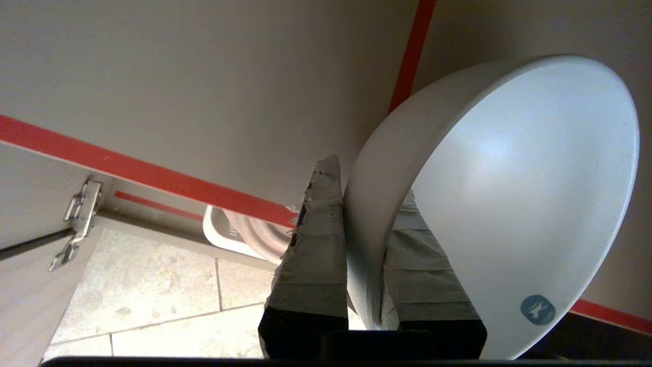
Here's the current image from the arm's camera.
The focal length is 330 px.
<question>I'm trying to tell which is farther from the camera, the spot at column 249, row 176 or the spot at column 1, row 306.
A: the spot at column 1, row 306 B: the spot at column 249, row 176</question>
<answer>A: the spot at column 1, row 306</answer>
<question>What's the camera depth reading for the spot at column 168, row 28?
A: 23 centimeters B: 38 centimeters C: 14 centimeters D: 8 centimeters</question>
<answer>C: 14 centimeters</answer>
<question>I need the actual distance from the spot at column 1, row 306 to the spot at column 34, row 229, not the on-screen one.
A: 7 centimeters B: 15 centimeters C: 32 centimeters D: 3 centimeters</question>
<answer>A: 7 centimeters</answer>
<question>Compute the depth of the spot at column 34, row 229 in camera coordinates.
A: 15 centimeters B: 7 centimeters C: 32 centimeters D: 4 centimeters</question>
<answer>C: 32 centimeters</answer>
